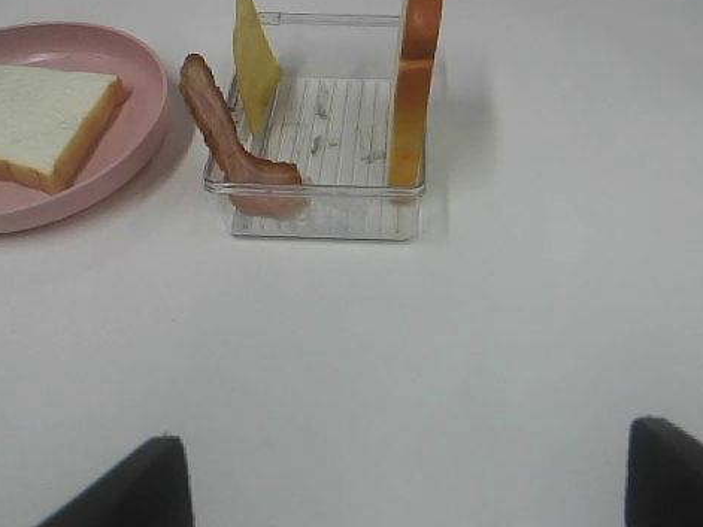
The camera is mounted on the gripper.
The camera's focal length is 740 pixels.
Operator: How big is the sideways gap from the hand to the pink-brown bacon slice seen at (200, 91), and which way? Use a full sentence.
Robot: In the left-right direction, the pink-brown bacon slice seen at (200, 91) is displaced from the claw by 4.3 inches to the left.
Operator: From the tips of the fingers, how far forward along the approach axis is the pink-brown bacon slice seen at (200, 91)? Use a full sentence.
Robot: The forward distance from the fingertips along the gripper's axis to the pink-brown bacon slice seen at (200, 91) is 13.8 inches.
